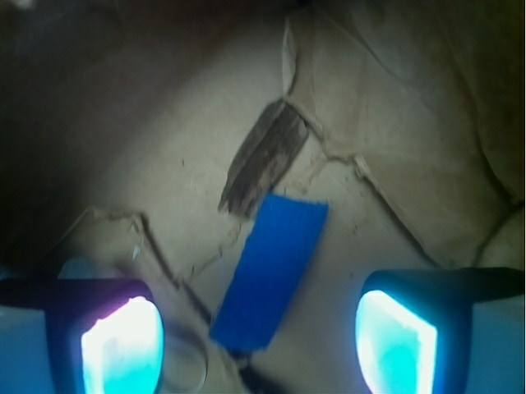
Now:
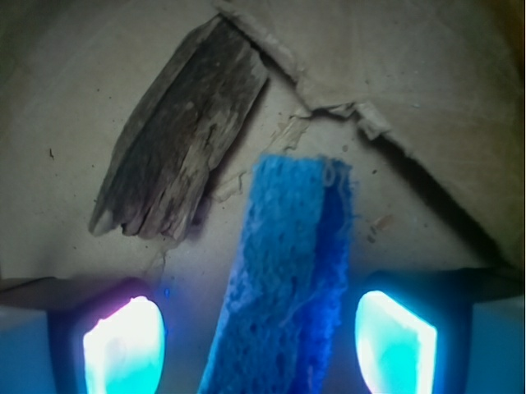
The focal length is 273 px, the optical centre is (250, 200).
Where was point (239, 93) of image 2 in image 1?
[291, 144]
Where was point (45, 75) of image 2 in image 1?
[181, 117]
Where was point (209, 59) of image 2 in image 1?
[278, 128]
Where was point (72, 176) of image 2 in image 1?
[194, 178]
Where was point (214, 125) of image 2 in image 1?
[276, 162]
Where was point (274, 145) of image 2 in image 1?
[306, 173]
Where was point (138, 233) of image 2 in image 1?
[236, 213]
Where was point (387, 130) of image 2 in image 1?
[368, 175]
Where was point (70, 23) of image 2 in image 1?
[196, 86]
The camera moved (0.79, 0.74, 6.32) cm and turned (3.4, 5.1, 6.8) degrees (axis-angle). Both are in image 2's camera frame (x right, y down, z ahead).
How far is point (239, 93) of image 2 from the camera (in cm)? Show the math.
Same point in image 1: (291, 144)
Lens distortion: small
With the camera's turn undone = (291, 144) rotated by (-3.4, -5.1, -6.8) degrees = (260, 158)
Shift in y = 158 − 93 = 65 px
Pixels from centre = 158 − 200 = -42 px
Depth = (focal length × move down − pixels from centre × move ahead) ÷ shift = (273 × 0.74 − (-42) × 6.32) ÷ 65 = (202.02 − (-265.44)) ÷ 65 = 467.46 ÷ 65 = 7.2 cm
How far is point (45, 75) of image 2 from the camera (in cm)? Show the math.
Same point in image 1: (181, 117)
Lens distortion: too large to triangulate
Depth by eye ≈ 7.4 cm
